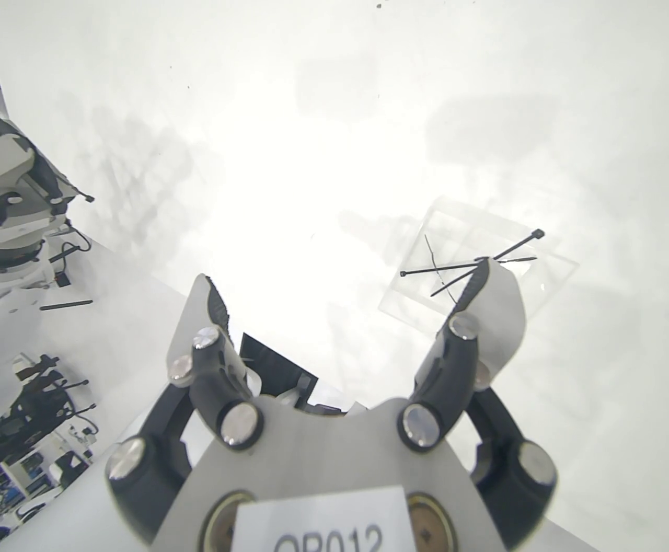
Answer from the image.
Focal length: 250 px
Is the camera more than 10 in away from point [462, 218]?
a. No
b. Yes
a.

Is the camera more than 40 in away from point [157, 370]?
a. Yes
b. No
a.

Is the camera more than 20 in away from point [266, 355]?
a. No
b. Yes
b.

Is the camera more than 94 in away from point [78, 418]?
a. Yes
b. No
a.

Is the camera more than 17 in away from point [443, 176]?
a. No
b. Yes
a.

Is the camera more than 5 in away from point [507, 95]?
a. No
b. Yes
b.

